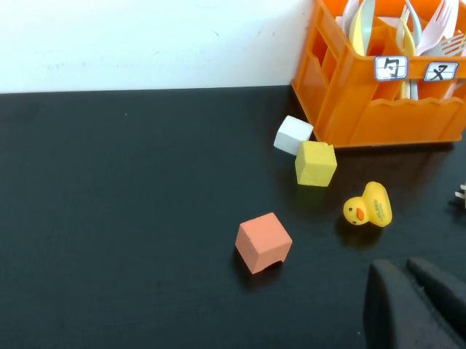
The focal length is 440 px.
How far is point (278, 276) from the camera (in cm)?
43.4
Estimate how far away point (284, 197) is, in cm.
50.9
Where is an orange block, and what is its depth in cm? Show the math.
Position in the image: (263, 243)
Endpoints: (239, 252), (286, 232)
Span in the image = √((286 - 239)² + (252 - 232)²) = 51 px
Actual span ≈ 5.1 cm
Distance = focal length · actual span / span in the image = 440 · 5.1 / 51 = 44.0 cm
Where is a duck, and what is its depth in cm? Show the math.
Position in the image: (371, 207)
Endpoints: (344, 204), (389, 204)
Span in the image = 389 - 344 = 45 px
Actual span ≈ 4.7 cm
Distance = focal length · actual span / span in the image = 440 · 4.7 / 45 = 46.0 cm
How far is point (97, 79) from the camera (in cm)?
58.4
